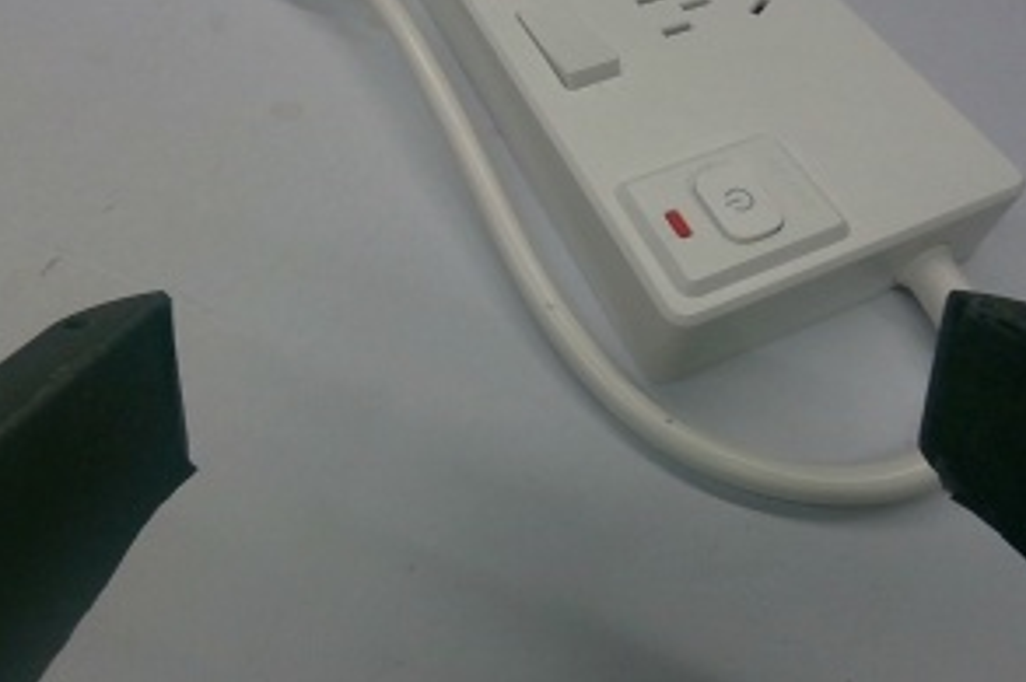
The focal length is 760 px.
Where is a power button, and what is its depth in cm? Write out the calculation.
Location: (733, 197)
Opposite edges: (713, 168), (763, 236)
Apparent size = sqrt((763 - 713)^2 + (236 - 168)^2) = 84 px
Real size: about 1.8 cm
Depth = focal length * real size / apparent size = 760 * 1.8 / 84 = 16.3 cm
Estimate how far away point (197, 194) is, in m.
0.190
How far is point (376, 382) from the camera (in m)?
0.160
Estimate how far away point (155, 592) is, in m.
0.138
